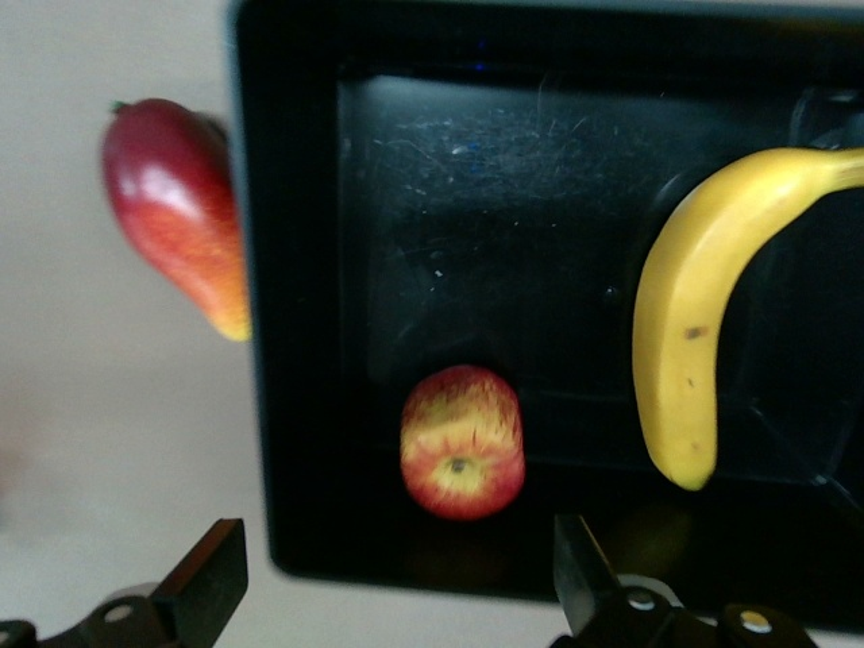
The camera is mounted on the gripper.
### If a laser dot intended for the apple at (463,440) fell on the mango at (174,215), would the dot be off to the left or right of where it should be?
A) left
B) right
A

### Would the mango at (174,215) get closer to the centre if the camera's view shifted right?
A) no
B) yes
A

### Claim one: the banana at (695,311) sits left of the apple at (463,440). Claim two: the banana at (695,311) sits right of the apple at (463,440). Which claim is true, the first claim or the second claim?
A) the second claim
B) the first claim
A

